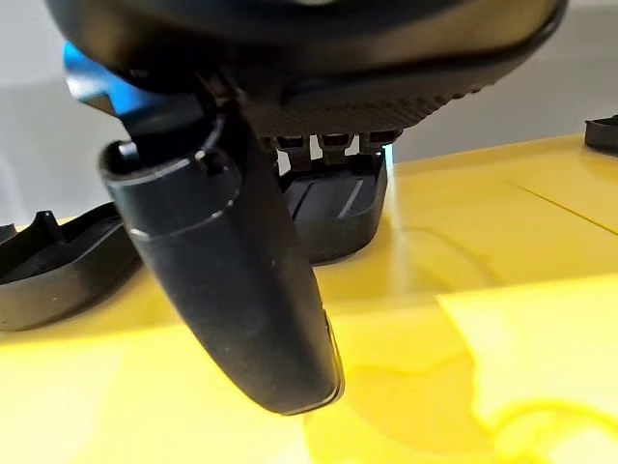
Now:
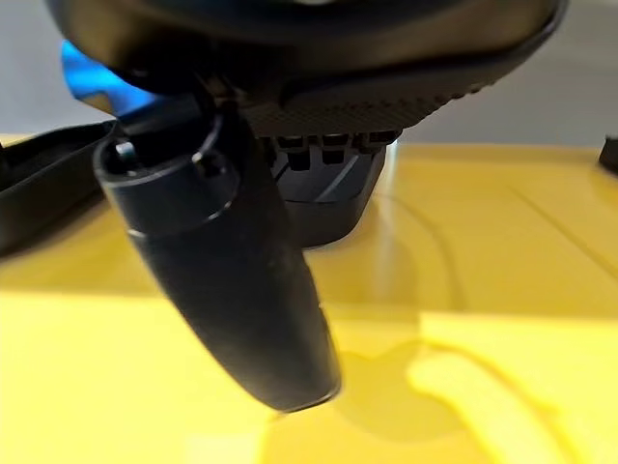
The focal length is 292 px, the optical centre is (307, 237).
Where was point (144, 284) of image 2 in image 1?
hidden
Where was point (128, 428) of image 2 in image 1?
[238, 398]
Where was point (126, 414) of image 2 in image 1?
[232, 389]
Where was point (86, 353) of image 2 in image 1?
[188, 357]
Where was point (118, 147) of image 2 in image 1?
on the gripper
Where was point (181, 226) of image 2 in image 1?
on the gripper
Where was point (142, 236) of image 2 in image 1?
on the gripper
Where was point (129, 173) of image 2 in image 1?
on the gripper
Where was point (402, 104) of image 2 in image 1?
on the gripper
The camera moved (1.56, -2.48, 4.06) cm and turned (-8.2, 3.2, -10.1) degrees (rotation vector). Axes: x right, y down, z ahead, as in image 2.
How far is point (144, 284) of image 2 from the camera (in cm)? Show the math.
Match in image 1: hidden, so can't triangulate
Depth ≈ 18.8 cm
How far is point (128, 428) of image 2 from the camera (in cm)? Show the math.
Match in image 1: (238, 398)
Lens distortion: small
With the camera's turn undone = (238, 398) rotated by (8.2, -3.2, 10.1) degrees = (203, 335)
Parallax in y = 335 - 428 = -93 px
Pixels from centre = 335 - 237 = 98 px
Depth = (focal length * move down - pixels from centre * move ahead) / parallax = (292 * (-2.48) - 98 * 4.06) / (-93) = (-724.16 - 397.88) / (-93) = -1122.04 / (-93) = 12.1 cm
